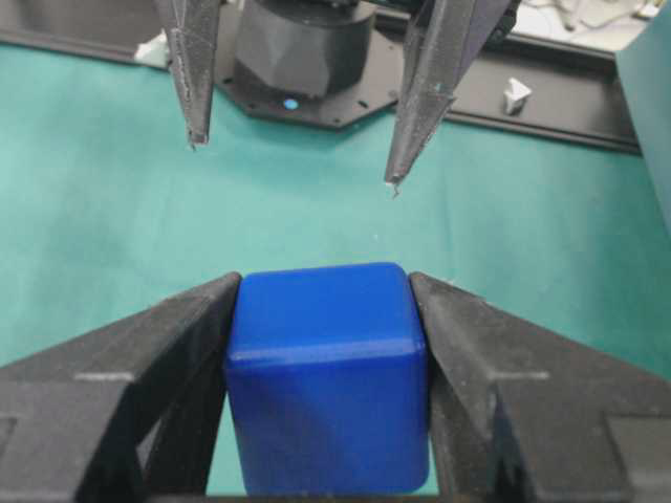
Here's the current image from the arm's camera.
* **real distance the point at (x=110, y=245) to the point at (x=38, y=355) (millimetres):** 427
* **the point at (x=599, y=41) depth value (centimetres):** 78.4
